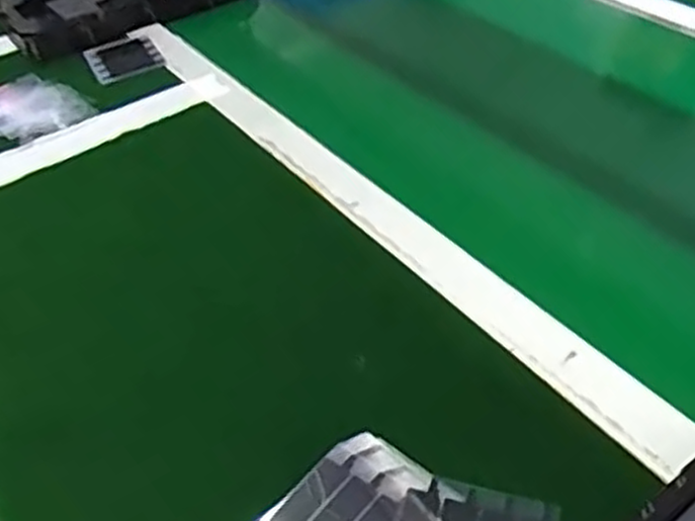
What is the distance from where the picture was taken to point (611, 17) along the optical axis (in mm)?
1422

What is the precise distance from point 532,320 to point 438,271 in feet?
0.279

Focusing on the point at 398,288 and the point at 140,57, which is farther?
the point at 140,57

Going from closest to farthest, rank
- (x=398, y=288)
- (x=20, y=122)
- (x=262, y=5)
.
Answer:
(x=398, y=288) → (x=20, y=122) → (x=262, y=5)

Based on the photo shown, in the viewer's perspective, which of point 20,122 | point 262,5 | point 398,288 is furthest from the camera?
point 262,5

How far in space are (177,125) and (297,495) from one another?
1.476 ft

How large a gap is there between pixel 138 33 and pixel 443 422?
0.627m

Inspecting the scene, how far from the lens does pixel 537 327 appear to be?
0.515 meters

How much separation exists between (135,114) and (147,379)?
32.4 cm

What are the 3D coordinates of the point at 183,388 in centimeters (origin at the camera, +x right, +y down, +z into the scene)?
(-12.1, 9.7, 61.3)

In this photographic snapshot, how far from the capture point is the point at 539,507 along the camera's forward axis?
419 millimetres

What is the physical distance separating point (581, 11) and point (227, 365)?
1092 millimetres

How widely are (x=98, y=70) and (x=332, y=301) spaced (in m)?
0.465

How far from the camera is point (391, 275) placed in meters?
0.584

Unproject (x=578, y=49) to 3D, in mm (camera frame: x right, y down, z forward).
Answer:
(448, -410, 1487)

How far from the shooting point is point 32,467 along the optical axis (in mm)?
609

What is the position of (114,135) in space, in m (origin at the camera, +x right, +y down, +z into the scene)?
(-0.228, -0.125, 0.821)

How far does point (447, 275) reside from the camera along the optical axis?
0.567 metres

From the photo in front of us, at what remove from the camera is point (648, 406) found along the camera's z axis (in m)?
0.463

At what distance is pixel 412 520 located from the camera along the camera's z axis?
0.424m

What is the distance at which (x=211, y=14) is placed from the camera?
971 mm
